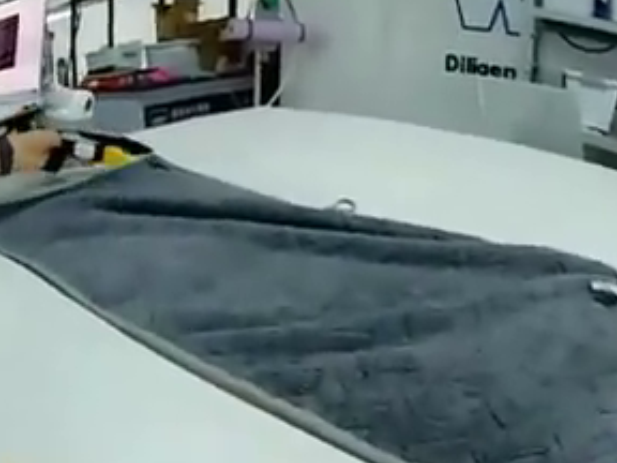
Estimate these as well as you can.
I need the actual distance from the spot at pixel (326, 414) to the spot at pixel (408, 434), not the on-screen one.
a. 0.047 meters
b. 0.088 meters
a. 0.047 meters
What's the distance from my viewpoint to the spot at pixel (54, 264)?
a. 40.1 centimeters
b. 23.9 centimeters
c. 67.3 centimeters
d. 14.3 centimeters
a. 40.1 centimeters
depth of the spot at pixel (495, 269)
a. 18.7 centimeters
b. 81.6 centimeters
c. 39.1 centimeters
c. 39.1 centimeters
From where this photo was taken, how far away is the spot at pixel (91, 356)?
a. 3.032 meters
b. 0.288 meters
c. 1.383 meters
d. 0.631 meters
b. 0.288 meters
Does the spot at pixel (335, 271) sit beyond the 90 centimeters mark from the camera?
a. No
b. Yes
a. No
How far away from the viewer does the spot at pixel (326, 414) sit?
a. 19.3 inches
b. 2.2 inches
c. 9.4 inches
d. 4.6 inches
c. 9.4 inches
